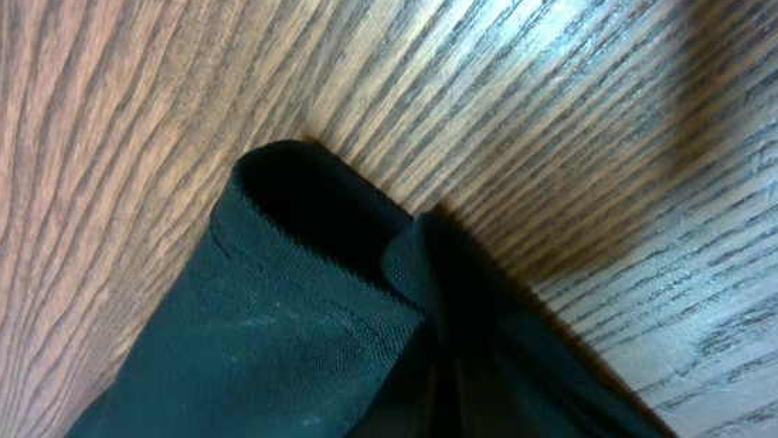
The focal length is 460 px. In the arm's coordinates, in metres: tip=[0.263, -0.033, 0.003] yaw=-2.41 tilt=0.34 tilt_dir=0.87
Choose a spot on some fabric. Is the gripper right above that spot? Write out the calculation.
Fabric: pixel (343, 326)
Spot straight below the gripper: (465, 305)
Gap right in the image: about -0.028 m
Gap up in the image: about -0.009 m
Image right, in the arm's axes = (cos(yaw), sin(yaw)) = (cos(-2.41), sin(-2.41)) = (-0.744, -0.668)
Image up, in the arm's axes = (-sin(yaw), cos(yaw)) = (0.668, -0.744)
Move = gap right * image right + gap up * image up = -0.028 * (-0.744, -0.668) + (-0.009) * (0.668, -0.744) = (0.015, 0.025) m
Target = tip + move = (0.263, -0.033) + (0.015, 0.025) = (0.278, -0.008) m
Length of the move = sqrt(0.015^2 + 0.025^2) = 0.029 m
Lined up (within 0.02 m)? 0.029 >= 0.02, so no
